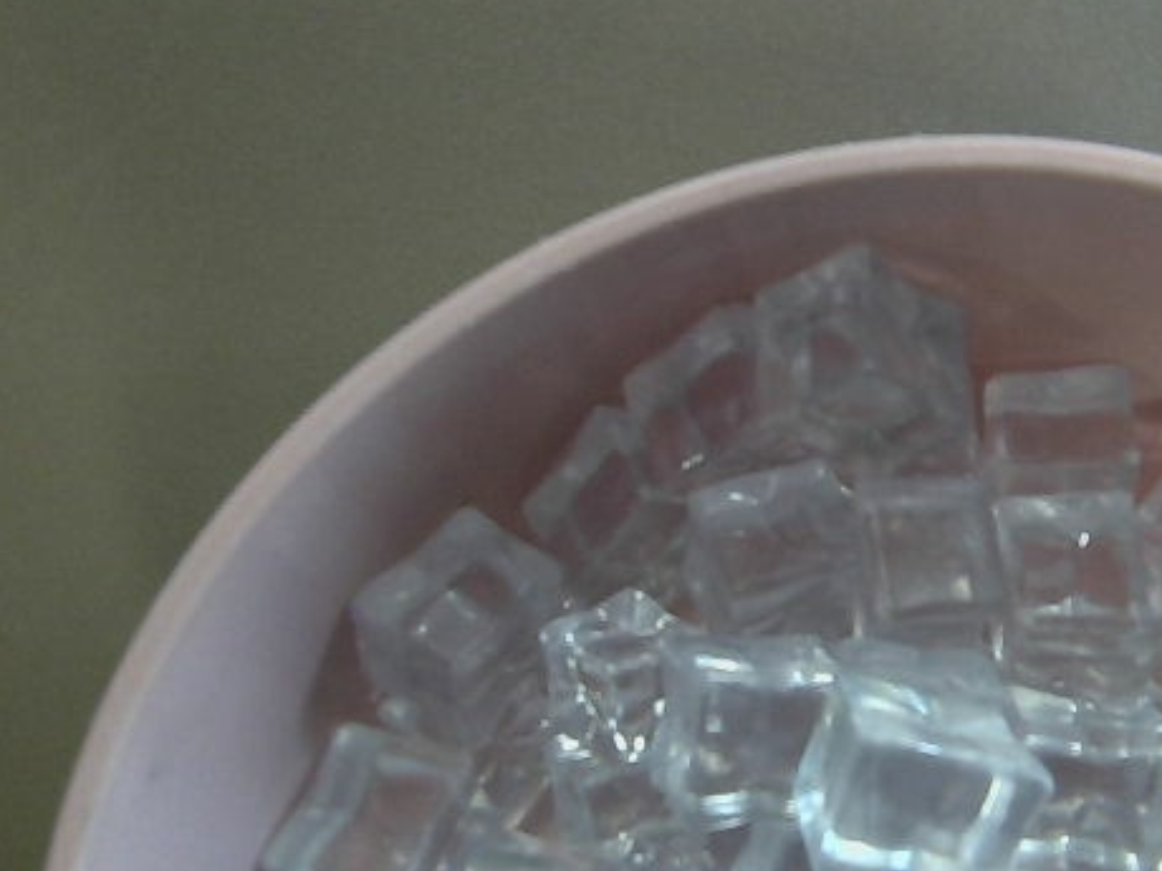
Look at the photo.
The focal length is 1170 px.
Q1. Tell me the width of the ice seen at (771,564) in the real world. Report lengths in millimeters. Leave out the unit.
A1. 25

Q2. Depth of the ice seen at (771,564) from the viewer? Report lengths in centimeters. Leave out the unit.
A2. 17

